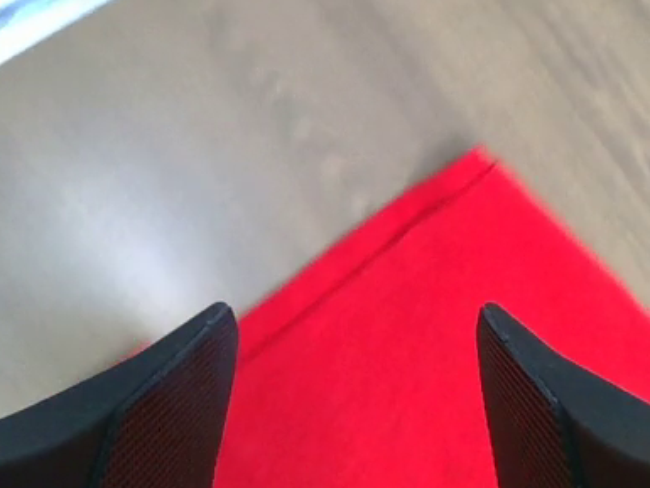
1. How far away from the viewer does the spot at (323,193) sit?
It's about 12.6in away.
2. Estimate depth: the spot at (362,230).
Estimated at 12.7in.
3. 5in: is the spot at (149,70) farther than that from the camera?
yep
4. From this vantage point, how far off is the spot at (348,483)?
I'd say 12.0in.
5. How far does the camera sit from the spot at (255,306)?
12.0in or so.
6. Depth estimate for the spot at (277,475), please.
It's about 11.6in away.
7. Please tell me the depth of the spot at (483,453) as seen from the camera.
About 13.0in.
